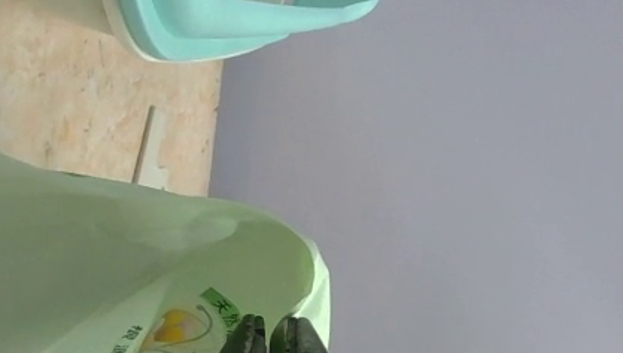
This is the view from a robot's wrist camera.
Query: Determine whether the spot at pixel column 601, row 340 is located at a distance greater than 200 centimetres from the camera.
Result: No.
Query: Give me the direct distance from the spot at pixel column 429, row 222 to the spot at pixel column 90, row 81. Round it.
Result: 58 centimetres.
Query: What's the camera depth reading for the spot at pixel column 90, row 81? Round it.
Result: 50 centimetres.
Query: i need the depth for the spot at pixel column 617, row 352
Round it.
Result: 95 centimetres.
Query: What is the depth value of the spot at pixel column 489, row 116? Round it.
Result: 91 centimetres.
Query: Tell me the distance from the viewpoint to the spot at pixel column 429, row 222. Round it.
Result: 95 centimetres.
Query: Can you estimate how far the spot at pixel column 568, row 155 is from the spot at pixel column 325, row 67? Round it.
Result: 35 centimetres.
